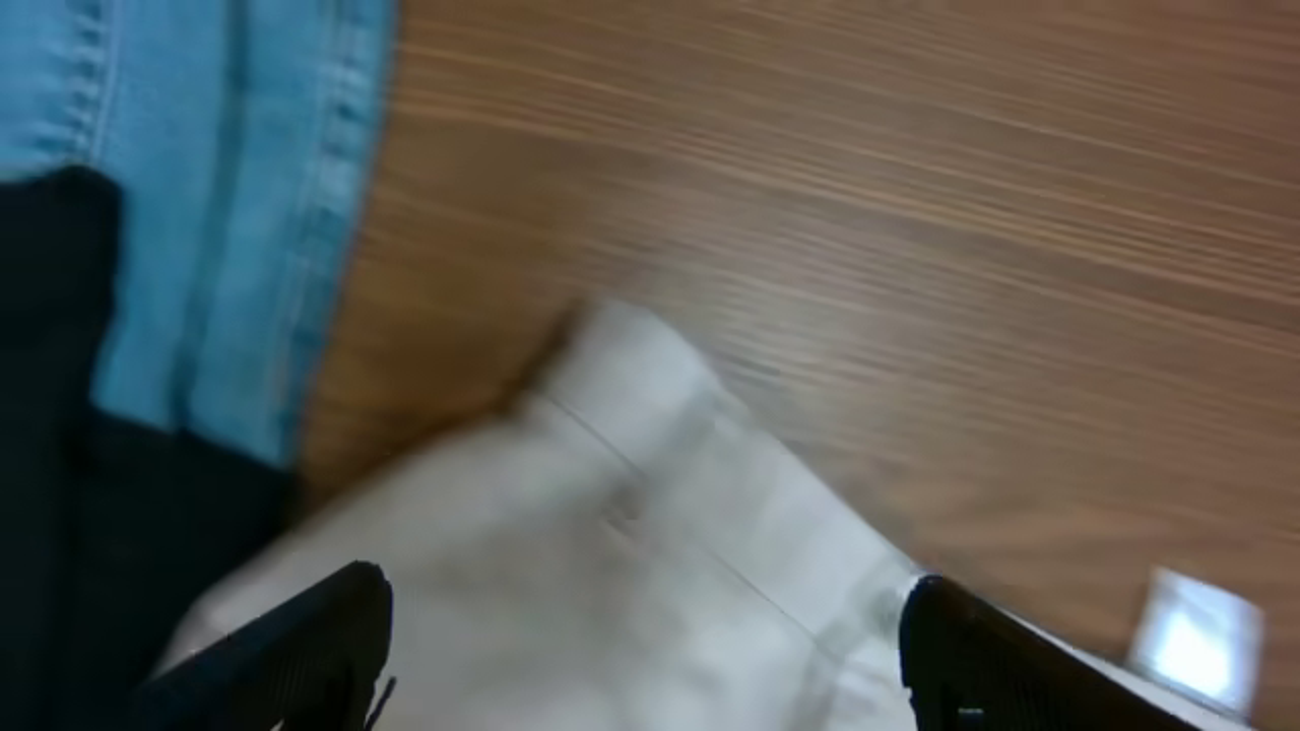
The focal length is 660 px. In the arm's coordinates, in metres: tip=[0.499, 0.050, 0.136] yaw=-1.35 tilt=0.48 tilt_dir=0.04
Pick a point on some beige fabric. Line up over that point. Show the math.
Beige fabric: pixel (646, 585)
Going straight down, the gripper lands at: (613, 468)
Error right in the image ≈ 0.012 m
Error up in the image ≈ -0.042 m
Image right, in the arm's axes = (cos(yaw), sin(yaw)) = (cos(-1.35), sin(-1.35)) = (0.219, -0.976)
Image up, in the arm's axes = (-sin(yaw), cos(yaw)) = (0.976, 0.219)
Move = error right × image right + error up × image up = 0.012 × (0.219, -0.976) + (-0.042) × (0.976, 0.219) = (-0.038, -0.021) m
Target = tip + move = (0.499, 0.050) + (-0.038, -0.021) = (0.461, 0.029) m
Length of the move = √((-0.038)² + (-0.021)²) = 0.043 m
Already lined up (within 0.02 m)? 0.043 ≥ 0.02, so no
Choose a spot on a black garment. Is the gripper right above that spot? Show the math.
Black garment: pixel (143, 508)
Going straight down, the gripper lands at: (613, 468)
Error right in the image ≈ -0.150 m
Error up in the image ≈ -0.010 m
Image right, in the arm's axes = (cos(yaw), sin(yaw)) = (cos(-1.35), sin(-1.35)) = (0.219, -0.976)
Image up, in the arm's axes = (-sin(yaw), cos(yaw)) = (0.976, 0.219)
Move = error right × image right + error up × image up = -0.150 × (0.219, -0.976) + (-0.010) × (0.976, 0.219) = (-0.043, 0.144) m
Target = tip + move = (0.499, 0.050) + (-0.043, 0.144) = (0.456, 0.194) m
Length of the move = √((-0.043)² + 0.144²) = 0.150 m
Lined up (within 0.02 m)? 0.150 ≥ 0.02, so no
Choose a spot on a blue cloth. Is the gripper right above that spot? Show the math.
Blue cloth: pixel (206, 98)
Going straight down, the gripper lands at: (613, 468)
Error right in the image ≈ -0.129 m
Error up in the image ≈ 0.118 m
Image right, in the arm's axes = (cos(yaw), sin(yaw)) = (cos(-1.35), sin(-1.35)) = (0.219, -0.976)
Image up, in the arm's axes = (-sin(yaw), cos(yaw)) = (0.976, 0.219)
Move = error right × image right + error up × image up = -0.129 × (0.219, -0.976) + 0.118 × (0.976, 0.219) = (0.087, 0.152) m
Target = tip + move = (0.499, 0.050) + (0.087, 0.152) = (0.586, 0.202) m
Length of the move = √(0.087² + 0.152²) = 0.175 m
Lined up (within 0.02 m)? 0.175 ≥ 0.02, so no
